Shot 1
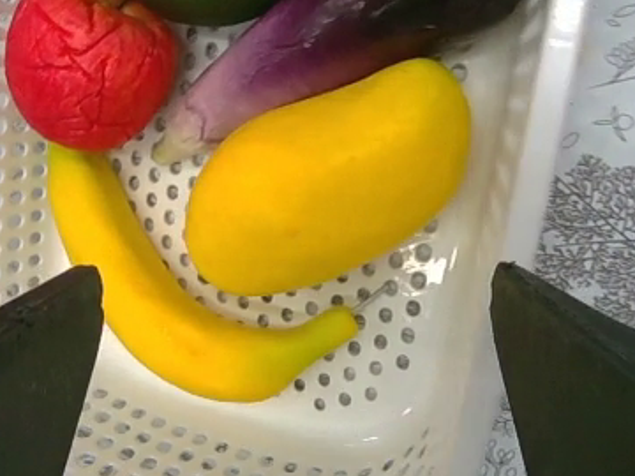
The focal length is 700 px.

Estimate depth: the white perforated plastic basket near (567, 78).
Approx. 17.4 cm.
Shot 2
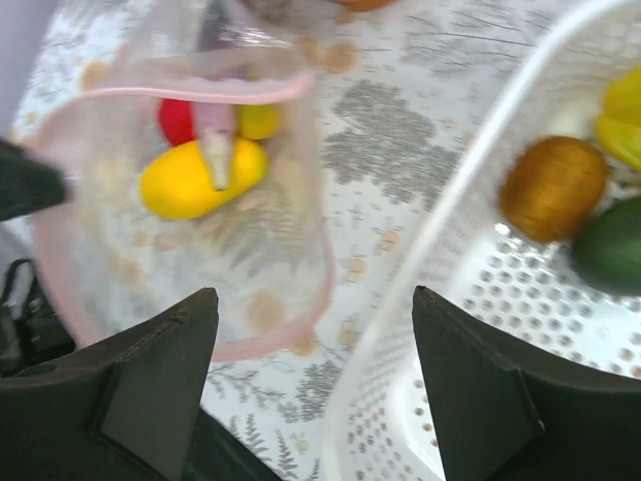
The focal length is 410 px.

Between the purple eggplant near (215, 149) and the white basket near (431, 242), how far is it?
Approx. 17.5 cm.
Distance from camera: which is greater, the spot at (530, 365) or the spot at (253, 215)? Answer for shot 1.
The spot at (253, 215).
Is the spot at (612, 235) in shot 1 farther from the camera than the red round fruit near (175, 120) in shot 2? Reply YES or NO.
NO.
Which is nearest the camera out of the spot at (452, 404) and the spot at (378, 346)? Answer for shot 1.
The spot at (452, 404).
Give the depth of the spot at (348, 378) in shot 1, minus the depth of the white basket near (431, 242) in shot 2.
7.5 cm.
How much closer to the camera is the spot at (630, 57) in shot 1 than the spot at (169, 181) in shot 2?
9.3 cm.
